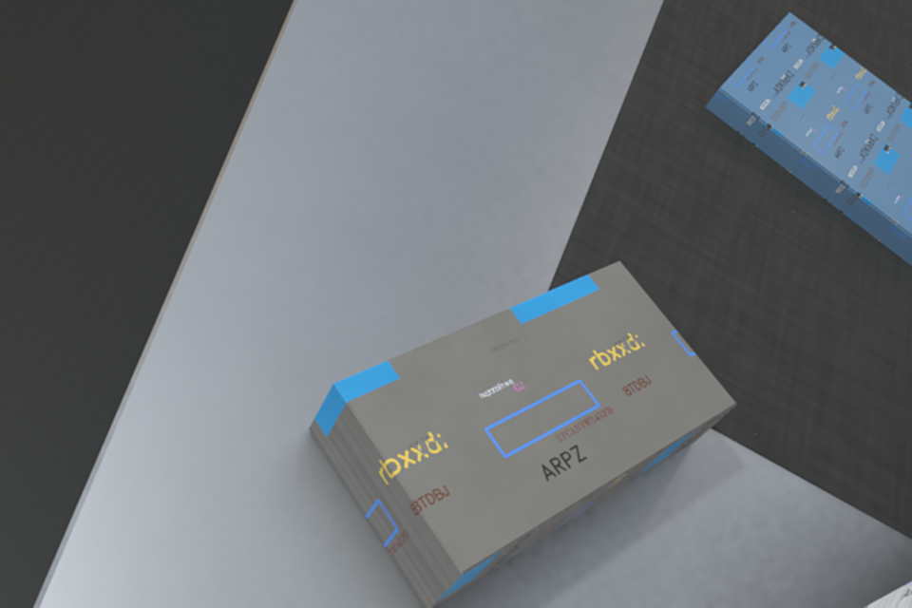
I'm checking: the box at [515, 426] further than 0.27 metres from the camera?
yes
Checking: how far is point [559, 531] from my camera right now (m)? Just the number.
0.44
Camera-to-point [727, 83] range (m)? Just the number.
0.67
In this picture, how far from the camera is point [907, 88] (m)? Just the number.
0.79
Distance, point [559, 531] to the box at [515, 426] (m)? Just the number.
0.06
